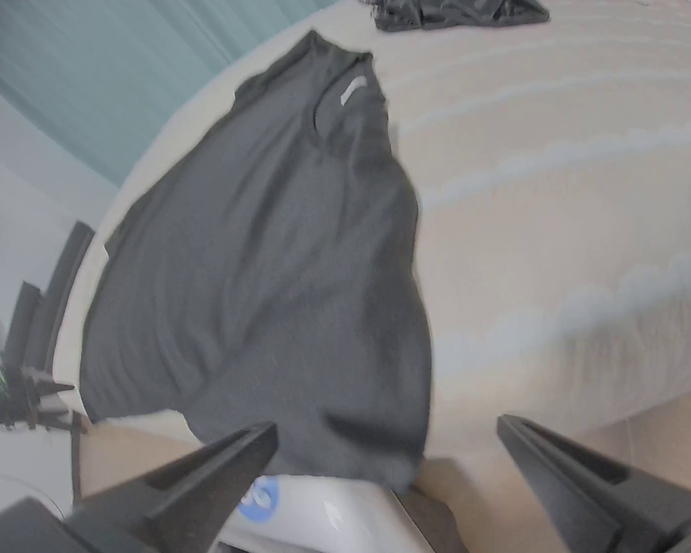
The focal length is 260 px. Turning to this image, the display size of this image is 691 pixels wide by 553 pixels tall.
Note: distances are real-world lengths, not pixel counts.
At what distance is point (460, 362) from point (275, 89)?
40.6 cm

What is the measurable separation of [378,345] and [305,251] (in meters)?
0.073

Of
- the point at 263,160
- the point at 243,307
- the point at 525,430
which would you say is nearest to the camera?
the point at 525,430

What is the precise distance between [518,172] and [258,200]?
181 mm

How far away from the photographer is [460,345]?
0.311 ft

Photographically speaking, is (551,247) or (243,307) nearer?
(551,247)

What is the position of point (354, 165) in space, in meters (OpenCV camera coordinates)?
(0.004, -0.064, 0.143)

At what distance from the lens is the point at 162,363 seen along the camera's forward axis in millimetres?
189

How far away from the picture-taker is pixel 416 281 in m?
0.113

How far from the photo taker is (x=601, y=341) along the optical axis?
2.61 inches

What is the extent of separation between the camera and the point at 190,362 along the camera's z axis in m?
0.168

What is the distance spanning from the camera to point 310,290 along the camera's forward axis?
0.437ft

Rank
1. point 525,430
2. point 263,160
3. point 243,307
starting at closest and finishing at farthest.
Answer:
point 525,430
point 243,307
point 263,160

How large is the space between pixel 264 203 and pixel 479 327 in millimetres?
172

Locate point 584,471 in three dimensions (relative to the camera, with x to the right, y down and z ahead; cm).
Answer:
(5.6, 4.6, 3.5)

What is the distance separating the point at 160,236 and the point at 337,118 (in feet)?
0.867

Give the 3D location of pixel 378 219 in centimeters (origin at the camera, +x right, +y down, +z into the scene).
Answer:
(1.6, -2.8, 12.5)

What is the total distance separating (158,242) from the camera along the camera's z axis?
295mm

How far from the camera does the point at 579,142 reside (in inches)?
3.86

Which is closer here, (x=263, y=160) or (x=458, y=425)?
(x=458, y=425)

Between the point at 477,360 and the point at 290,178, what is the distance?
0.176 m

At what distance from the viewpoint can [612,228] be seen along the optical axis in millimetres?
75

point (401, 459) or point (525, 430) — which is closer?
point (525, 430)
